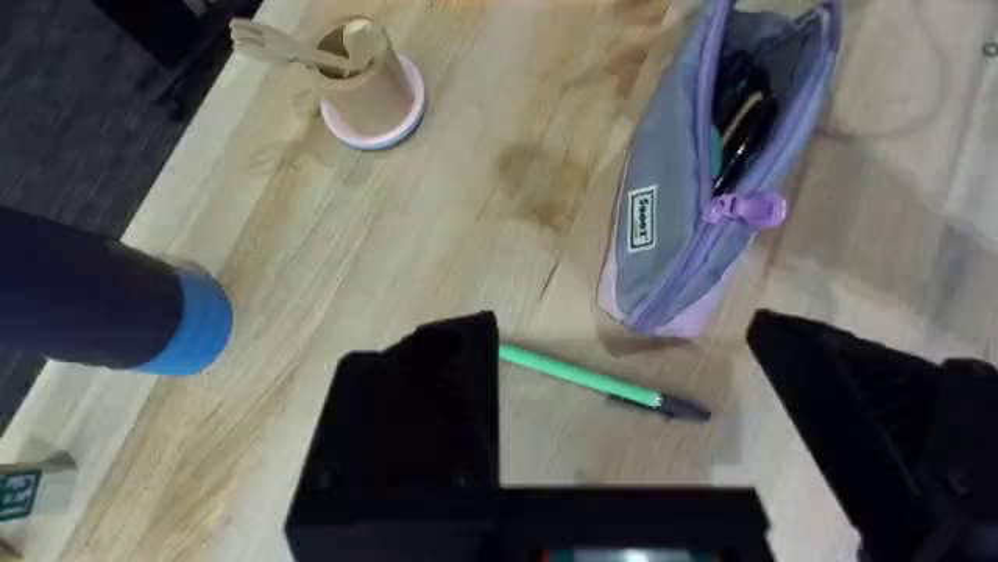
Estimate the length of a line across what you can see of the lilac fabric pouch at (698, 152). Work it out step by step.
Actual size: about 9.4 cm
Edges: (636, 131), (781, 181)
Apparent size = sqrt((781 - 636)^2 + (181 - 131)^2) = 153 px
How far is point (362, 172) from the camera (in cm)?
43.1
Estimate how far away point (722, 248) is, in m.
0.300
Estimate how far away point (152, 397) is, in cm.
40.5
